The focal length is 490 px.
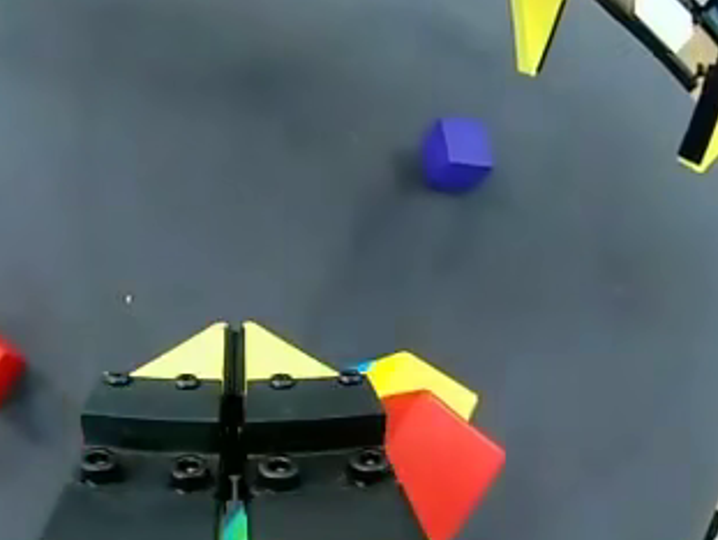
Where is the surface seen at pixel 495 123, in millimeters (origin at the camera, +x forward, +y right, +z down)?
(315, 96, -94)

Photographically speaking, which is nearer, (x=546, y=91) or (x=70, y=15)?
(x=70, y=15)

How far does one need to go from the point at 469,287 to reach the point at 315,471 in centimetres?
20.4

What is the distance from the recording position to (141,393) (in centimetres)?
7.9

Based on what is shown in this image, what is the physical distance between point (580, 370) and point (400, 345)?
12.3cm

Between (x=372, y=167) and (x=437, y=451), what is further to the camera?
(x=372, y=167)

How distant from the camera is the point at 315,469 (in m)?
0.07

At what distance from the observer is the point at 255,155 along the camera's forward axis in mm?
247

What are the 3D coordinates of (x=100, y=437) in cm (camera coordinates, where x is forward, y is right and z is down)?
(7.2, -4.1, 3.1)

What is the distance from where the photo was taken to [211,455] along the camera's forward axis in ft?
0.24

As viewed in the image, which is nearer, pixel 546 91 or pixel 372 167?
pixel 372 167

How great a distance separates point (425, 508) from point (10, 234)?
0.21 metres

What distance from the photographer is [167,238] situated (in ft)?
0.71

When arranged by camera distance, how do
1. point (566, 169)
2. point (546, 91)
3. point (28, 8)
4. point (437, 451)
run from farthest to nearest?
point (546, 91), point (566, 169), point (28, 8), point (437, 451)

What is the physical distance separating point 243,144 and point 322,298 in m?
0.09

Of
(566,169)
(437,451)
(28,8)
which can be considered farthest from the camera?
(566,169)

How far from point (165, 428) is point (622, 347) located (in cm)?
30.1

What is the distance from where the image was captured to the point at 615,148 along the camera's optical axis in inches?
13.90

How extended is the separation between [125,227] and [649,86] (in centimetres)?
48.4

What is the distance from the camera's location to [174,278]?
213mm

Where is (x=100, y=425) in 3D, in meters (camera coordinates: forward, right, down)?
(0.071, -0.041, 0.029)

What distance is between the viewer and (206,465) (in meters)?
0.07

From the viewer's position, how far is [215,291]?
218 mm
